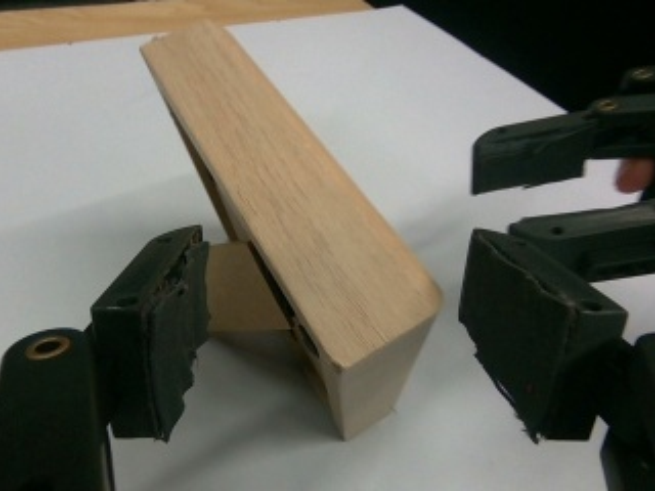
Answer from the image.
Input: please estimate depth for the spot at [328, 281]
a: 9.7 centimetres
b: 17.7 centimetres
Output: a
Input: Give the depth of the spot at [27, 64] relative to the camera.
a: 16.0 centimetres
b: 28.8 centimetres
c: 93.5 centimetres
d: 51.9 centimetres
Output: b
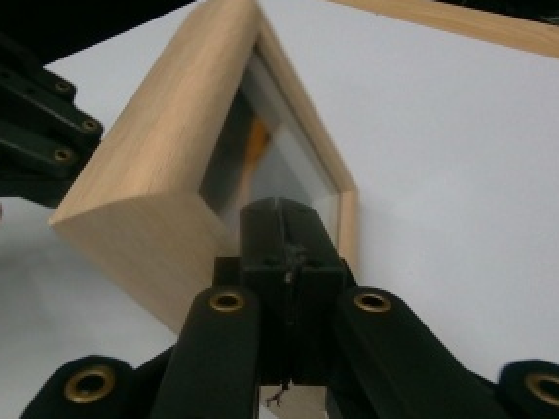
Input: please estimate depth for the spot at [341, 174]
a: 38.1 centimetres
b: 125.6 centimetres
c: 69.1 centimetres
d: 20.9 centimetres
Output: d
Input: Give the depth of the spot at [384, 112] relative to the camera.
a: 74.4 centimetres
b: 30.3 centimetres
c: 47.5 centimetres
Output: b
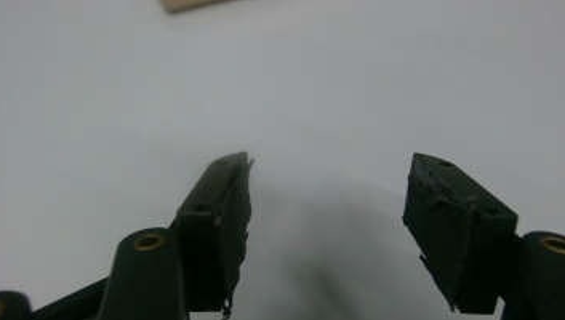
Input: please estimate depth for the spot at [378, 74]
a: 75.7 centimetres
b: 148.8 centimetres
c: 19.6 centimetres
d: 38.5 centimetres
Output: c
Input: Give the depth of the spot at [72, 125] relative to the camera.
a: 11.1 centimetres
b: 16.9 centimetres
c: 7.3 centimetres
Output: b
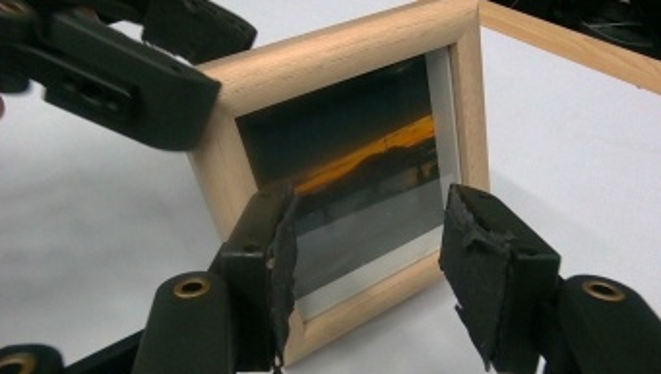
Input: please estimate depth for the spot at [156, 188]
a: 13.9 centimetres
b: 26.0 centimetres
Output: b
Input: Give the depth of the spot at [543, 78] relative to the camera.
a: 33.7 centimetres
b: 19.3 centimetres
Output: a
